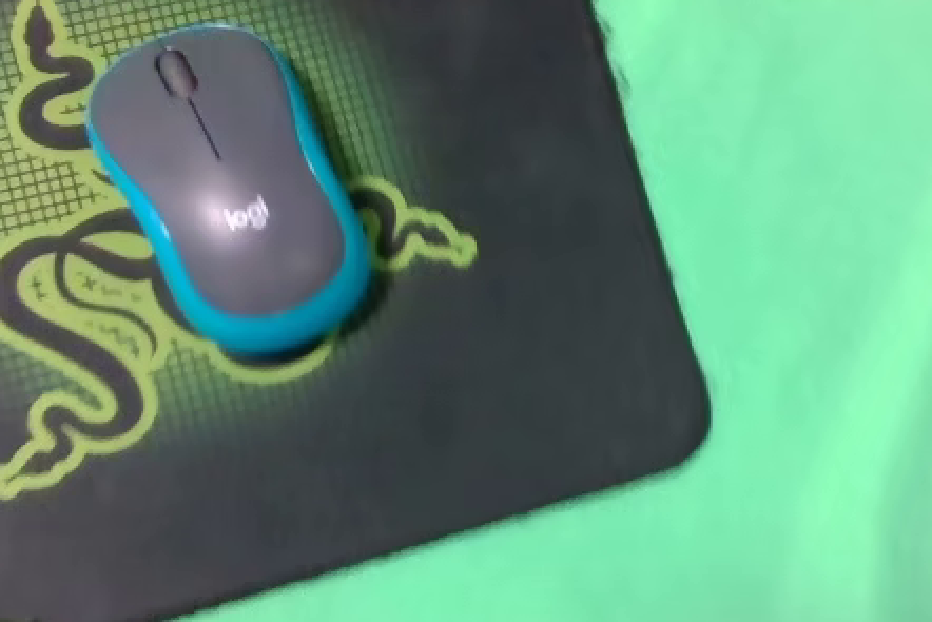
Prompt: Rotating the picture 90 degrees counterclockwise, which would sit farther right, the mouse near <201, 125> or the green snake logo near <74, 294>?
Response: the green snake logo

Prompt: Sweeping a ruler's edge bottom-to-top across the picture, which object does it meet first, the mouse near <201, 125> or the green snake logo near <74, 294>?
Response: the green snake logo

